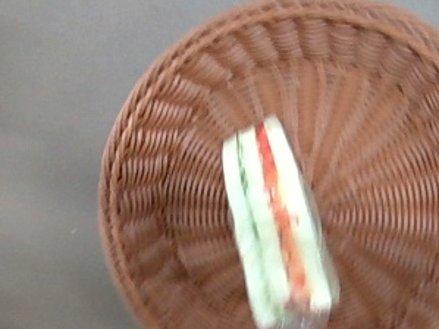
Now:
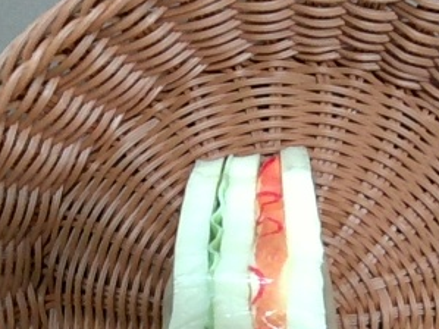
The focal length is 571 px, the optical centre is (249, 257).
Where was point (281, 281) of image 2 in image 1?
[279, 190]
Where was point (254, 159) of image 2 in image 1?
[252, 130]
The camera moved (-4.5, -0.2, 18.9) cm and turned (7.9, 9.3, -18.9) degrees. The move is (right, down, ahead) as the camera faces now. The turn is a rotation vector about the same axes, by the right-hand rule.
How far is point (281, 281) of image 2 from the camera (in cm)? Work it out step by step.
Match in image 1: (279, 190)
Lens distortion: small
Corrected for the turn = (279, 190) rotated by (-7.9, -9.3, 18.9) degrees = (195, 266)
Parallax in x = 195 − 281 = -86 px
Pixels from centre = 195 − 249 = -54 px
Depth = (focal length × move right − pixels from centre × move ahead) / parallax = (571 × (-4.5) − (-54) × 18.9) / (-86) = (-2569.5 − (-1020.6)) / (-86) = -1548.9 / (-86) = 18.0 cm
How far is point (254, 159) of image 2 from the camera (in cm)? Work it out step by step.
Match in image 1: (252, 130)
Lens distortion: small
Corrected for the turn = (252, 130) rotated by (-7.9, -9.3, 18.9) degrees = (189, 201)
Parallax in x = 189 − 254 = -65 px
Pixels from centre = 189 − 249 = -60 px
Depth = (focal length × move right − pixels from centre × move ahead) / parallax = (571 × (-4.5) − (-60) × 18.9) / (-65) = (-2569.5 − (-1134)) / (-65) = -1435.5 / (-65) = 22.1 cm
